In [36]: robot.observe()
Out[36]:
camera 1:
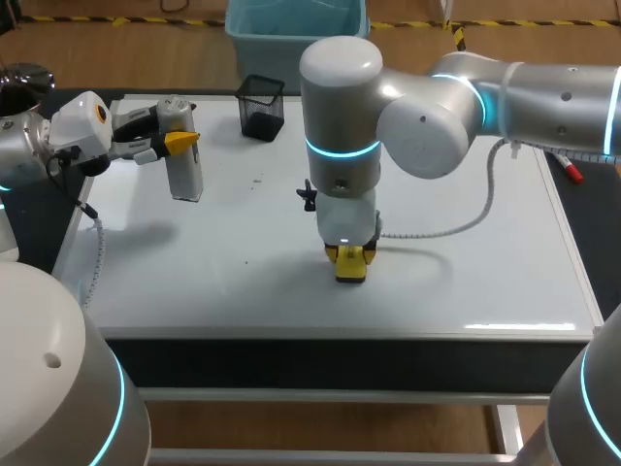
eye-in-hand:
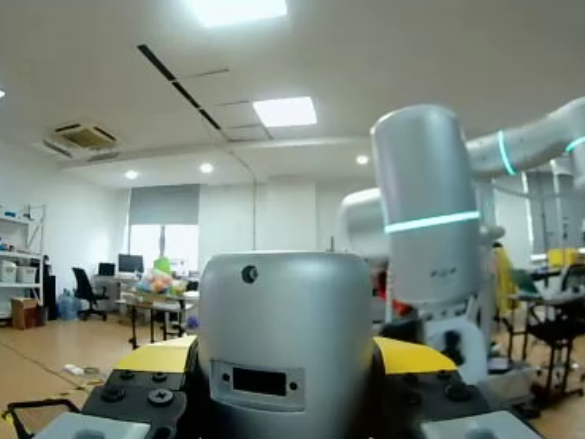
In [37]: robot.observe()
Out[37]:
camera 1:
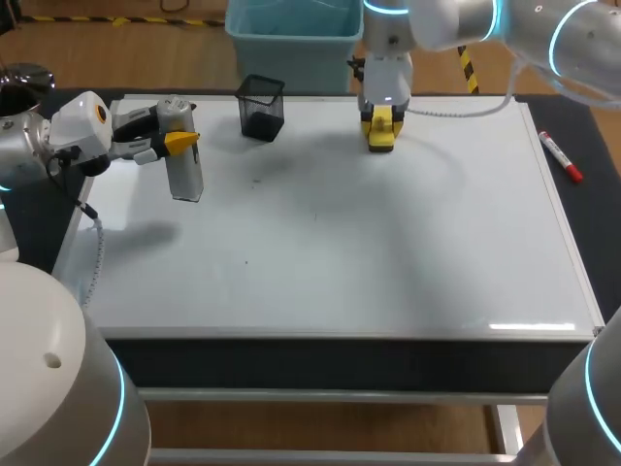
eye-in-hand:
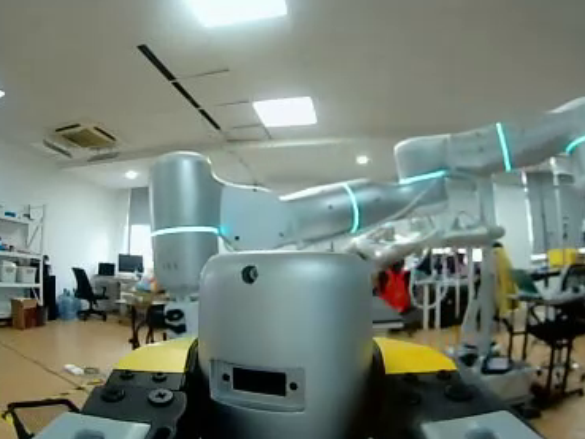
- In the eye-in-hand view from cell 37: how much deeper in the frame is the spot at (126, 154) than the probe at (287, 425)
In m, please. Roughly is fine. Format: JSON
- {"result_m": 4.3}
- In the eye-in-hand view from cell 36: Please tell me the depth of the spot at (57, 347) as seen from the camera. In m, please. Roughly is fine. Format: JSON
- {"result_m": 2.7}
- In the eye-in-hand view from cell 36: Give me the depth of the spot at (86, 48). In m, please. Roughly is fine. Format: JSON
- {"result_m": 2.0}
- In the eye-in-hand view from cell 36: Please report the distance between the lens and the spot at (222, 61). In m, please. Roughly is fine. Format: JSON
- {"result_m": 2.5}
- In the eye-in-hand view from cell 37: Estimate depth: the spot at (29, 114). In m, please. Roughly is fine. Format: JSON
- {"result_m": 2.9}
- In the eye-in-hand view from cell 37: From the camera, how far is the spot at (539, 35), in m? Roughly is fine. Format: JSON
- {"result_m": 1.8}
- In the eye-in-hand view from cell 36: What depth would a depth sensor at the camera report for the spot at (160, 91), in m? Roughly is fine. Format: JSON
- {"result_m": 2.9}
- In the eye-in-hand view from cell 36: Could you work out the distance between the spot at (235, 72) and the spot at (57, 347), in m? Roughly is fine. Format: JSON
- {"result_m": 3.3}
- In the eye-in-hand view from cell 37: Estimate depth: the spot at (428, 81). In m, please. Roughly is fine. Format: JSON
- {"result_m": 2.8}
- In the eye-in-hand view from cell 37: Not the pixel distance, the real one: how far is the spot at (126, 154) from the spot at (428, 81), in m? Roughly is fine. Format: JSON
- {"result_m": 4.0}
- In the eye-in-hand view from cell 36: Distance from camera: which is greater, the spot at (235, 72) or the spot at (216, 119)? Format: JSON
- {"result": "spot at (216, 119)"}
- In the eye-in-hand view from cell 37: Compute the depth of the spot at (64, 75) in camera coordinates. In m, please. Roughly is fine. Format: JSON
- {"result_m": 2.3}
